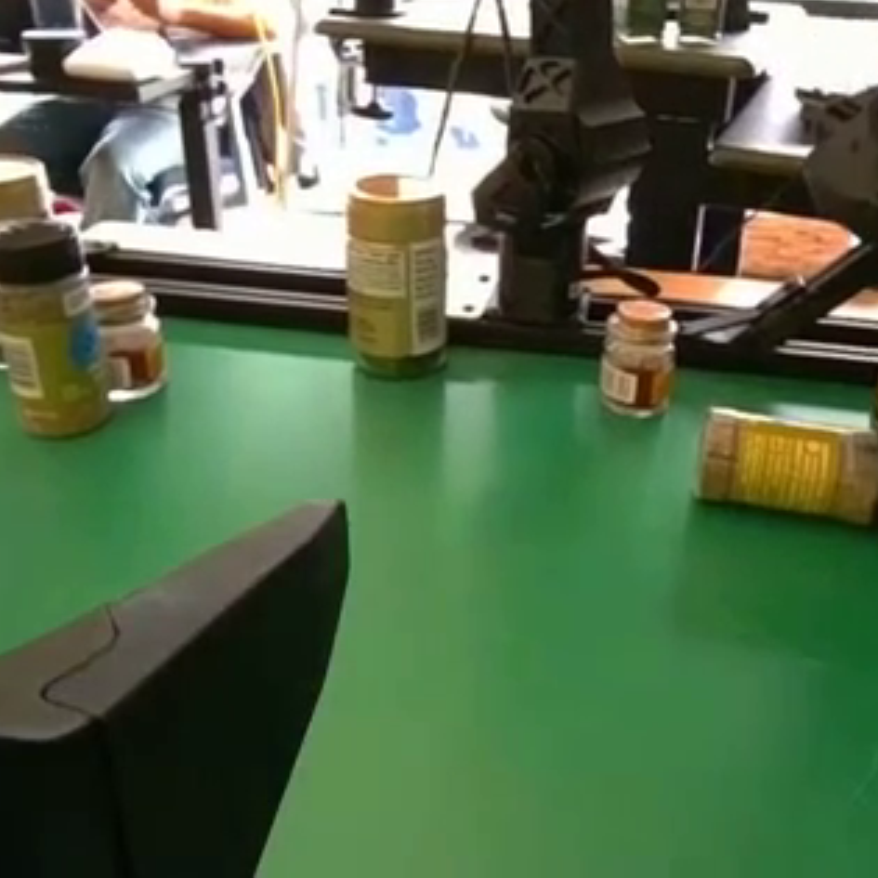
<question>Which direction, right or left, gets the yellow-lidded spice jar seen at column 397, row 204 over to the small spice jar seen at column 129, row 321? Answer in JSON.</question>
<answer>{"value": "left"}</answer>
<question>Is the yellow-lidded spice jar seen at column 397, row 204 narrow enough for the fingers, given they open to 0.025 meters? Answer in JSON.</question>
<answer>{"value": false}</answer>
